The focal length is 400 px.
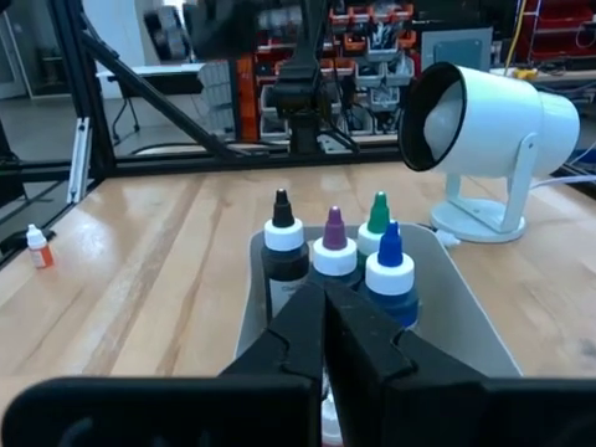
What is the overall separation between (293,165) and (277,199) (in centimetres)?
44.6

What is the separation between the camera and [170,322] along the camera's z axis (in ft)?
1.13

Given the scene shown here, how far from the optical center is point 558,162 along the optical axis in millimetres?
419

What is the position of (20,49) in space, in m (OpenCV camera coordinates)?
(-2.979, -1.872, 4.170)

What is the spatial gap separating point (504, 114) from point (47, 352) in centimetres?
44.4

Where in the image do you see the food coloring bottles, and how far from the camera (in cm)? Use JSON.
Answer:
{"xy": [333, 253], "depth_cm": 24.6}

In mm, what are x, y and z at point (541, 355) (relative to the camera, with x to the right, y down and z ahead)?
(176, 95, 295)

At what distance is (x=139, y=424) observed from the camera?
0.04 metres

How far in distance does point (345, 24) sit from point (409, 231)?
197.8cm

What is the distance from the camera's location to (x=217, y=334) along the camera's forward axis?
0.33m

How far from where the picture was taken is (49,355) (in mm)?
311

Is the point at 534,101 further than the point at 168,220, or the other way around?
the point at 168,220

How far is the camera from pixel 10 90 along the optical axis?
4.30 metres

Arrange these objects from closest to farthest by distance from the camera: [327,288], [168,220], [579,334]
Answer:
[327,288]
[579,334]
[168,220]

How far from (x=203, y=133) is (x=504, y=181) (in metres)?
0.48

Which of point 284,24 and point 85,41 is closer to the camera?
point 284,24

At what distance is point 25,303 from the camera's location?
1.225ft

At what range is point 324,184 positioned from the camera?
2.062ft
